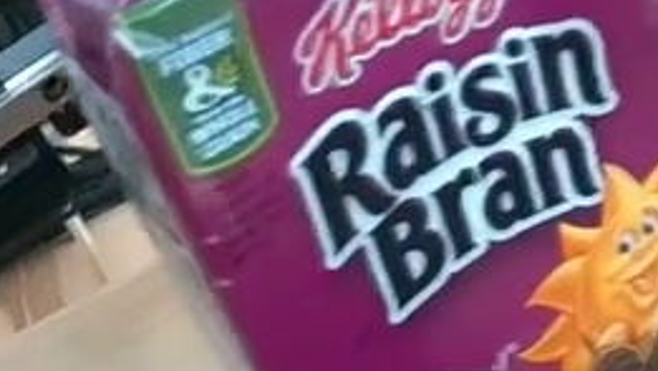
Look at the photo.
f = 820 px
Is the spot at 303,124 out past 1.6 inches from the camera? Yes
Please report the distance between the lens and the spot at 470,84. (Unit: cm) 9.6
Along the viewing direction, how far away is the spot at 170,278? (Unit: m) 0.277
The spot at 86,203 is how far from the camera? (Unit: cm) 66.5
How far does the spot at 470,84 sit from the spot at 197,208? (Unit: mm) 34
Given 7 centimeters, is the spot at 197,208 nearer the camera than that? No
